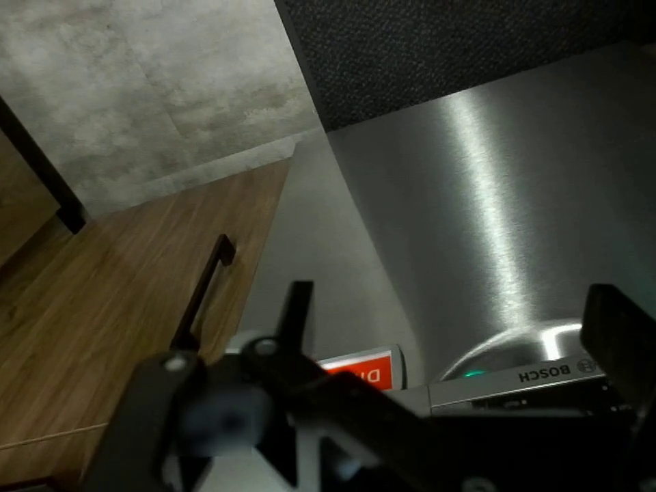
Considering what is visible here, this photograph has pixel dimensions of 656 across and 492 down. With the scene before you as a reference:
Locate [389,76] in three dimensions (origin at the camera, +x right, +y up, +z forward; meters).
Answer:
(0.118, 0.320, 0.946)

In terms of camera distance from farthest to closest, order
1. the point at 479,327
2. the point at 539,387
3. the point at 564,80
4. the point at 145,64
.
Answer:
the point at 145,64
the point at 564,80
the point at 479,327
the point at 539,387

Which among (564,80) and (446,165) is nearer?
(446,165)

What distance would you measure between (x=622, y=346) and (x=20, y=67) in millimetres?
1130

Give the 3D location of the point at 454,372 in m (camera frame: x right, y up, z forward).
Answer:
(0.101, -0.101, 0.392)

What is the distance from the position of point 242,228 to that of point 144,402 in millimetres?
695

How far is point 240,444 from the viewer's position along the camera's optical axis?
0.385 ft

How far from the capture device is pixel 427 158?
71.4 cm

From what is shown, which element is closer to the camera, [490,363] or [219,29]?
[490,363]

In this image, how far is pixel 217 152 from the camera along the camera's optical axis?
1.065 meters

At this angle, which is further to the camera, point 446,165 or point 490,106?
point 490,106

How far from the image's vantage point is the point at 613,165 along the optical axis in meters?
0.539

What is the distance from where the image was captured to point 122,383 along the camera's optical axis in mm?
571

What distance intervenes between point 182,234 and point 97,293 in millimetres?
157

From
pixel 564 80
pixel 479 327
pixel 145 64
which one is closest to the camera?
pixel 479 327

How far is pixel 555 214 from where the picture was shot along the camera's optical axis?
1.656 ft

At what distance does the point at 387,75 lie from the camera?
0.946 m

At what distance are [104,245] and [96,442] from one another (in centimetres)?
49.6

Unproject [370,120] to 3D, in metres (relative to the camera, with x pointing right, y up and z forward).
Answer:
(0.079, 0.229, 0.915)

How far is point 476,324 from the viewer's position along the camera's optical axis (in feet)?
1.394

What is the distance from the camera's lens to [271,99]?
0.994m

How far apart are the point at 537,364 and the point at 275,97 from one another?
2.575 feet

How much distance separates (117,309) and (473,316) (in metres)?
0.504
